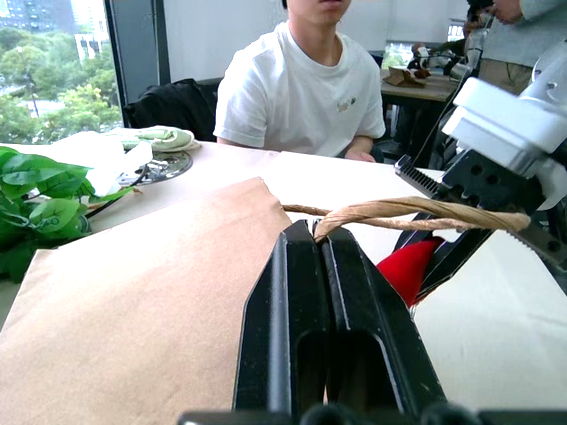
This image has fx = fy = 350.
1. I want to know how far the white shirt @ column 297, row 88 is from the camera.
It's about 858 millimeters away.
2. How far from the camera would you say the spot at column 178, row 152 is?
It's about 640 millimeters away.
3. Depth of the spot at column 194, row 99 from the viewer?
The depth is 883 millimeters.
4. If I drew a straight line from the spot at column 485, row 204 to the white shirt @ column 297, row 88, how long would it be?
That's roughly 760 millimeters.
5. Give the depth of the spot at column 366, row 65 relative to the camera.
That's 899 millimeters.
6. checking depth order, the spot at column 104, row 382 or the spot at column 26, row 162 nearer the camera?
Going with the spot at column 104, row 382.
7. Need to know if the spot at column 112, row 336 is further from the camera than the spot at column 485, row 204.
no
